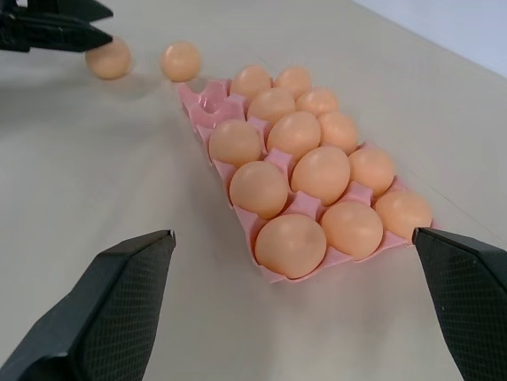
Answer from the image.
What depth would a depth sensor at the camera report for the pink egg carton @ column 207, row 108 in m? Number only. -> 0.321
Could you tell me whether the pale orange egg @ column 290, row 246 would fit into a gap 0.02 metres wide? (Y/N) -> N
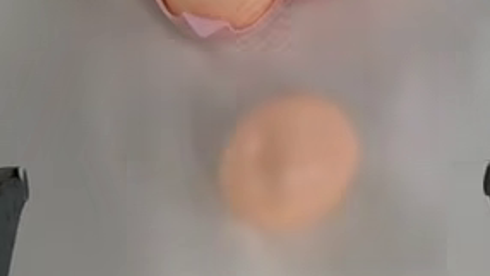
What depth would a depth sensor at the camera report for the pale orange egg @ column 288, row 172 in m? Number only. -> 0.201
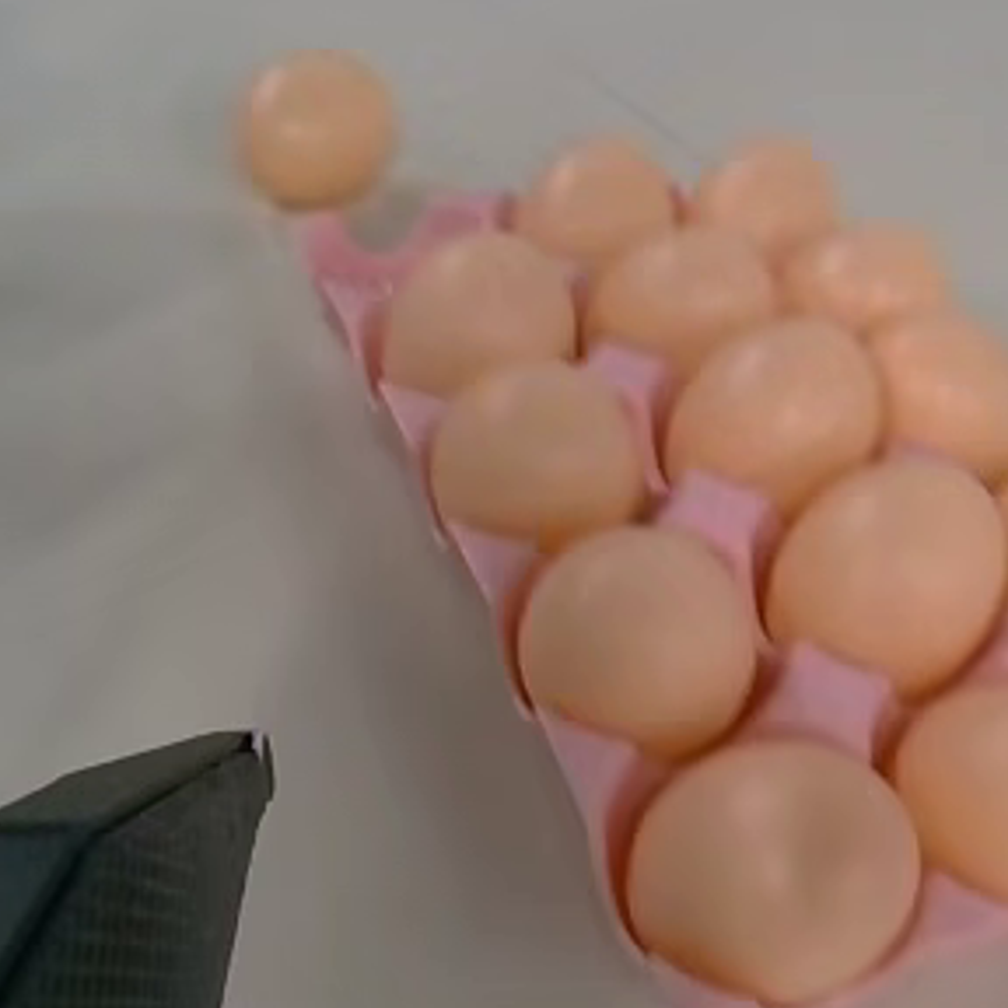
What depth would a depth sensor at the camera report for the pale orange egg @ column 775, row 873 in m? Number only. -> 0.197
